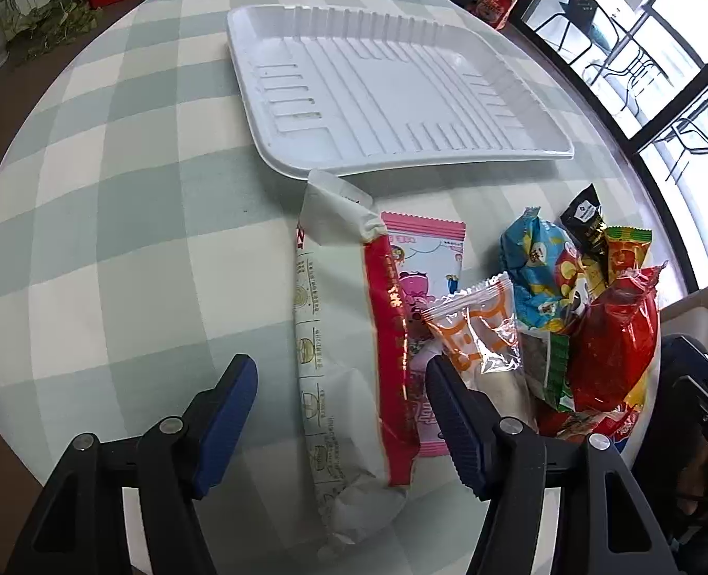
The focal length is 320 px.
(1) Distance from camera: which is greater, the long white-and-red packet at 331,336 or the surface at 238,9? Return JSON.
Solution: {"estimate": "surface at 238,9"}
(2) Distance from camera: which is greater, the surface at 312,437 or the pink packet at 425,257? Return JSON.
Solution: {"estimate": "pink packet at 425,257"}
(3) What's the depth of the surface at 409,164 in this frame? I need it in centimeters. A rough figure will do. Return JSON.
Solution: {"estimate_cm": 17}
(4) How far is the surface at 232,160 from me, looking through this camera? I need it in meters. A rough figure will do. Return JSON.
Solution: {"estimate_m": 0.17}
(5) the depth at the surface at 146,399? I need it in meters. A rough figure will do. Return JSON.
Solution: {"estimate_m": 0.12}
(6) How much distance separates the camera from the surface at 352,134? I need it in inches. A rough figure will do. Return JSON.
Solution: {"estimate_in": 8}
